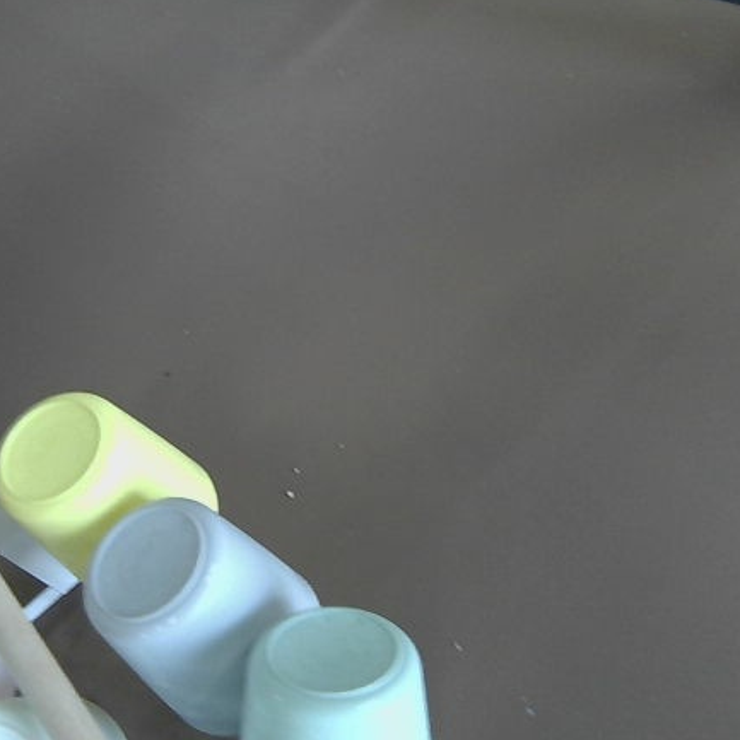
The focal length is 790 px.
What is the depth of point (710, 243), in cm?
48.5
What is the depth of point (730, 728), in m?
0.358
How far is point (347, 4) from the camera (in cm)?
66.3
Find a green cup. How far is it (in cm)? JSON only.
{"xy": [335, 715], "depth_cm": 24.1}
